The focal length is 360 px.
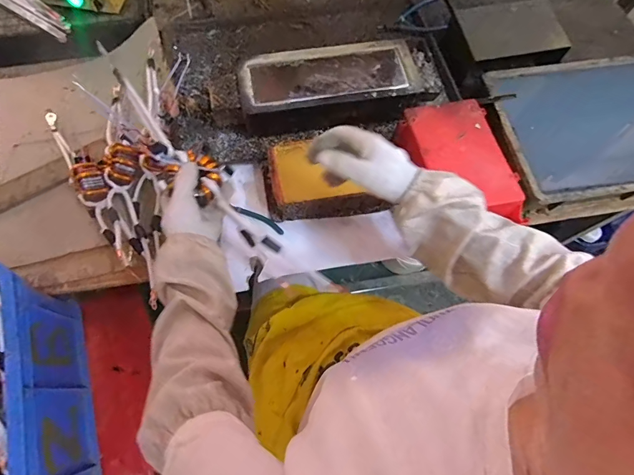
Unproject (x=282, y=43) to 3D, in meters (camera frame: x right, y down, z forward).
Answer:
(-0.082, -0.449, 0.835)

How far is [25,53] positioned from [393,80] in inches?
31.86

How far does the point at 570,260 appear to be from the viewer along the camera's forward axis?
0.40 m

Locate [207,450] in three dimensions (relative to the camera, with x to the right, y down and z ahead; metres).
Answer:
(-0.085, 0.165, 0.276)

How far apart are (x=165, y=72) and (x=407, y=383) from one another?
2.474 feet

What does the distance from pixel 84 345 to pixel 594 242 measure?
144.8cm

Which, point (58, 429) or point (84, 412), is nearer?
point (58, 429)

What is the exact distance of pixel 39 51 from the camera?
77.2cm

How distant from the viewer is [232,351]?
384mm

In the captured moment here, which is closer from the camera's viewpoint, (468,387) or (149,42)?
(468,387)

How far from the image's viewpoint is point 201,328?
378 mm

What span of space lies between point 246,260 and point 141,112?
28.9 cm

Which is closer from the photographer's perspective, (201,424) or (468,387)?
(468,387)

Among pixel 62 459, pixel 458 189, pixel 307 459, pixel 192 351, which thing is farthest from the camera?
pixel 62 459

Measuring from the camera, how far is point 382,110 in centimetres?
73.1

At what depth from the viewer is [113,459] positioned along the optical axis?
1.838 ft

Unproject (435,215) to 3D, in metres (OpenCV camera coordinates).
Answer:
(0.136, -0.026, 0.432)

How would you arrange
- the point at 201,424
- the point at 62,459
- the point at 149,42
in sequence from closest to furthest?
the point at 201,424
the point at 62,459
the point at 149,42

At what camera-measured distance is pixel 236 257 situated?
0.64m

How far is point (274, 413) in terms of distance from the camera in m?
0.56

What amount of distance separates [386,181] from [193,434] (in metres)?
0.33

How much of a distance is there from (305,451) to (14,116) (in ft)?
2.97

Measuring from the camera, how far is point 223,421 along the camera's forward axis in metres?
0.31
